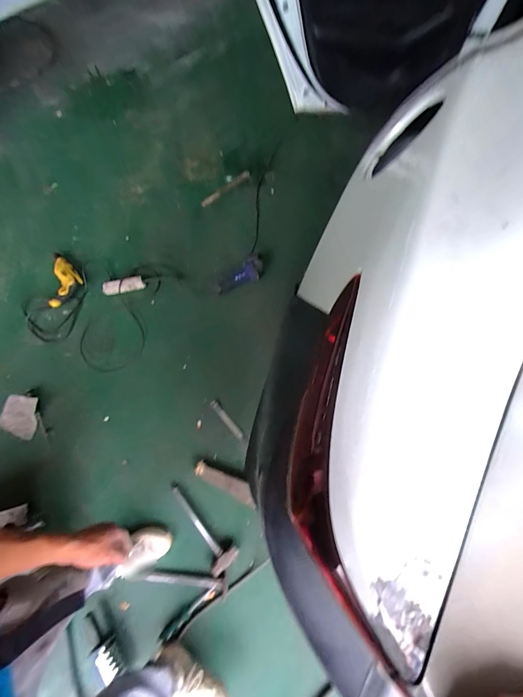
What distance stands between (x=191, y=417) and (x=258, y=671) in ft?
2.831

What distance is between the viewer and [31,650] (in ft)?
1.526

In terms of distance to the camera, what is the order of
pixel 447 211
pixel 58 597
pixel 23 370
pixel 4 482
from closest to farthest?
pixel 447 211 → pixel 58 597 → pixel 4 482 → pixel 23 370

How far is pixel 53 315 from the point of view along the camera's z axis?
150.8 cm

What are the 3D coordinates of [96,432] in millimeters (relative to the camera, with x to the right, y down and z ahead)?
(-689, 352, 1314)

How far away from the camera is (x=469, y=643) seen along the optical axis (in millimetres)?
237

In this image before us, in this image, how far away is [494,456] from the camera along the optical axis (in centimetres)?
26.3

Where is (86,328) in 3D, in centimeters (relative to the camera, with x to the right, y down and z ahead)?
(-83.4, -9.6, 150.3)

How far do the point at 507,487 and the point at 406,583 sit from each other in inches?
4.43

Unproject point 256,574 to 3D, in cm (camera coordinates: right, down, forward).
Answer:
(-1.6, 79.1, 109.9)

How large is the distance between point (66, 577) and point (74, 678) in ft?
2.204

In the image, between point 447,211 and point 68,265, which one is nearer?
point 447,211

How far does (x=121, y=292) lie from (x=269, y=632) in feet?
4.931

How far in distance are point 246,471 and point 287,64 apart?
4.985ft

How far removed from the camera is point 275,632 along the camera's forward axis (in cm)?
103.9

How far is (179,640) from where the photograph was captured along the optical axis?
1040mm

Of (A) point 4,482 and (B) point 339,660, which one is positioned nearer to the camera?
(B) point 339,660

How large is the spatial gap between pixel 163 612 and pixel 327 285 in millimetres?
1191

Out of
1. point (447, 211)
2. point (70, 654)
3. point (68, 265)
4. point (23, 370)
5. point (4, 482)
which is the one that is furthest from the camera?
point (68, 265)

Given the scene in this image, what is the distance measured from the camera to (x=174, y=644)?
1040mm

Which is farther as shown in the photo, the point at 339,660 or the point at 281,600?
the point at 281,600

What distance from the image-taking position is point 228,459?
1.232 metres

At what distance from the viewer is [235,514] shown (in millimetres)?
1162
